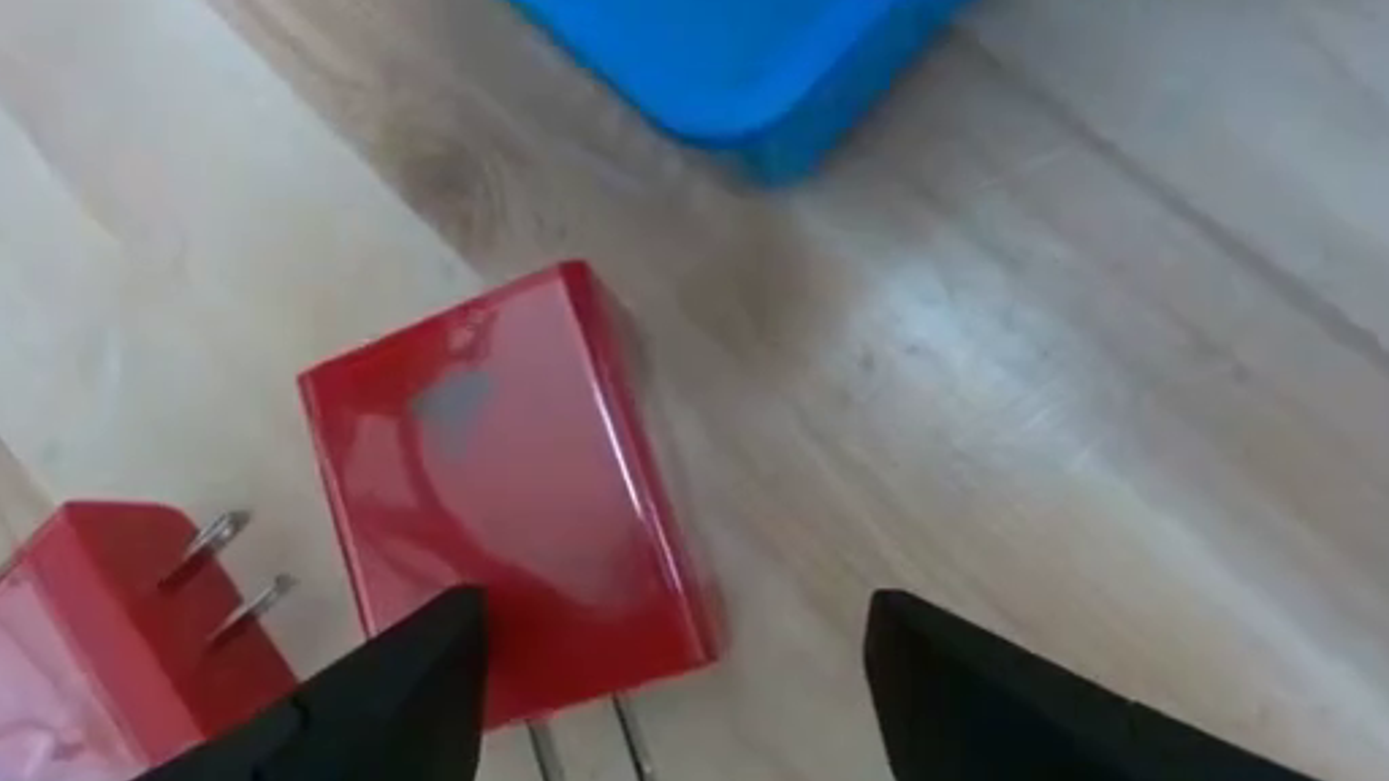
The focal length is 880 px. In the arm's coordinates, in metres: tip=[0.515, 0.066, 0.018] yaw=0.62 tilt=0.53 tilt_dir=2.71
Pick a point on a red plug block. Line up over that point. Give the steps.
Red plug block: pixel (508, 489)
Where the gripper would land: (684, 623)
Offset right in the image: about -0.021 m
Offset up in the image: about 0.016 m
Image right, in the arm's axes = (cos(yaw), sin(yaw)) = (cos(0.62), sin(0.62)) = (0.814, 0.581)
Image up, in the arm's axes = (-sin(yaw), cos(yaw)) = (-0.581, 0.814)
Move = offset right * image right + offset up * image up = -0.021 * (0.814, 0.581) + 0.016 * (-0.581, 0.814) = (-0.026, 0.001) m
New position = tip + move = (0.515, 0.066) + (-0.026, 0.001) = (0.489, 0.067) m
Distance to move = sqrt((-0.026)^2 + 0.001^2) = 0.026 m
Already lined up (within 0.02 m)? 0.026 >= 0.02, so no
